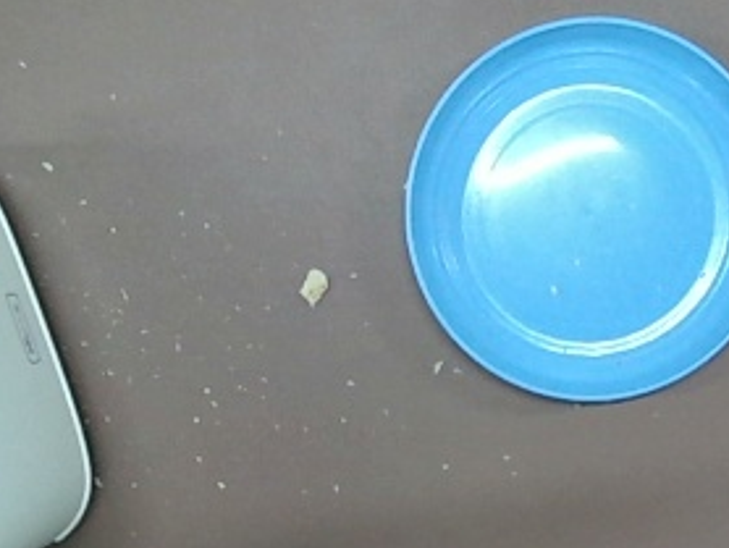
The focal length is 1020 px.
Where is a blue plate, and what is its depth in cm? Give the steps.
Position in the image: (596, 208)
Endpoints: (595, 19), (595, 399)
Apparent span = 399 - 19 = 380 px
Physical span ≈ 19.8 cm
Distance = focal length × physical span / apparent span = 1020 × 19.8 / 380 = 53.1 cm
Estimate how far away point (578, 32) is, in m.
0.522
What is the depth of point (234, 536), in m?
0.578
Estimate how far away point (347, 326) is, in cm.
56.2
